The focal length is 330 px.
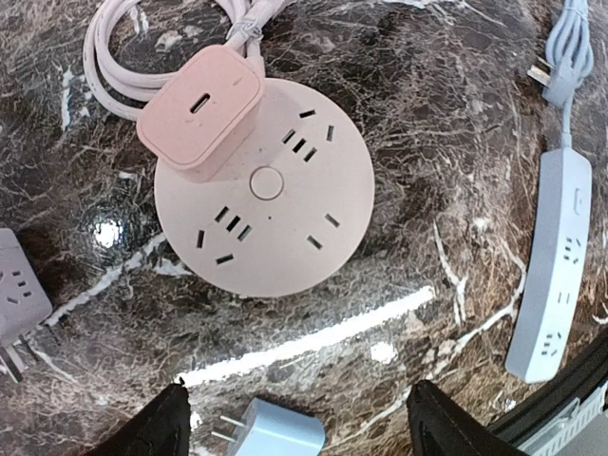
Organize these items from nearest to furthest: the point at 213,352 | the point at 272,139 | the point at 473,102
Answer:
the point at 272,139 → the point at 213,352 → the point at 473,102

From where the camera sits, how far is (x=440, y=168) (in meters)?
0.185

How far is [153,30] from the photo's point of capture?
0.512ft

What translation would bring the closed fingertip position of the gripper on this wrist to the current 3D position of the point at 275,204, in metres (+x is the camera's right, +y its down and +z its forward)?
(-0.011, -0.065, 0.049)

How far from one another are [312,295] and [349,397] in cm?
7.1

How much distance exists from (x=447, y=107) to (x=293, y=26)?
4.33 inches

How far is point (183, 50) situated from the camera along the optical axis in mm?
160

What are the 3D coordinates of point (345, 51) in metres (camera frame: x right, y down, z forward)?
(0.030, -0.106, 0.174)

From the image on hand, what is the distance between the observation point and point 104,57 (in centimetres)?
14.0

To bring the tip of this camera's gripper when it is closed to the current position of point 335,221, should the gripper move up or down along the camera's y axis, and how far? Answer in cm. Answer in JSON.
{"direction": "up", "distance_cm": 5.7}

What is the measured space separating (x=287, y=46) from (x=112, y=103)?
104mm

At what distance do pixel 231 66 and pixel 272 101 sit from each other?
0.149 feet

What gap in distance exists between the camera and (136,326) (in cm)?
16.0

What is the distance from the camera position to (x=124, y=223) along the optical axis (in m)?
0.158

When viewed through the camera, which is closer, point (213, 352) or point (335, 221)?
point (335, 221)

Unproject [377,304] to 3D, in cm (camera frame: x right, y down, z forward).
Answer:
(4.7, 4.4, 18.1)

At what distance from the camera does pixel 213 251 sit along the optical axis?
0.452 feet

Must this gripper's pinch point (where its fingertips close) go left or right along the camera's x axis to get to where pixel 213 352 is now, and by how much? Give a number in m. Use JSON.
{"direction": "left", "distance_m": 0.048}

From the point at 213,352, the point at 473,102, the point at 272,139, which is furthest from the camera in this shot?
the point at 473,102

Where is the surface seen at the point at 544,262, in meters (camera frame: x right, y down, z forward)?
(0.175, 0.024, 0.182)

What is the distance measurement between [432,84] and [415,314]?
5.77 inches

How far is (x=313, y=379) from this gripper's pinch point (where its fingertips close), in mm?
91

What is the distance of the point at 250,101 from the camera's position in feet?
0.323

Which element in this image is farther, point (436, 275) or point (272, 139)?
point (436, 275)

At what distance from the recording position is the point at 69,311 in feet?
0.503

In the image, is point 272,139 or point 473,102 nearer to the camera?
point 272,139

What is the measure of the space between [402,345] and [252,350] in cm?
9.1
